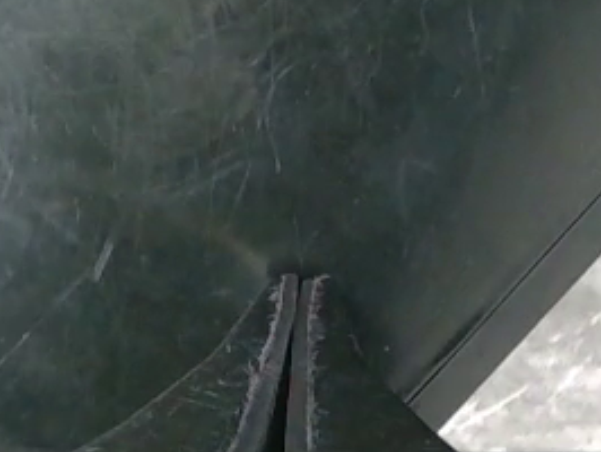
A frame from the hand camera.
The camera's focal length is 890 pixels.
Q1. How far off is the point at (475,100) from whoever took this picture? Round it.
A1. 6 inches

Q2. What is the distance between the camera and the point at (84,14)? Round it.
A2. 6 inches

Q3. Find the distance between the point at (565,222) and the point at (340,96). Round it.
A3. 2 inches

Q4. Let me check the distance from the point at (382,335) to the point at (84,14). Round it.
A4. 3 inches

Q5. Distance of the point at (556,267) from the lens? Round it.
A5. 6 inches

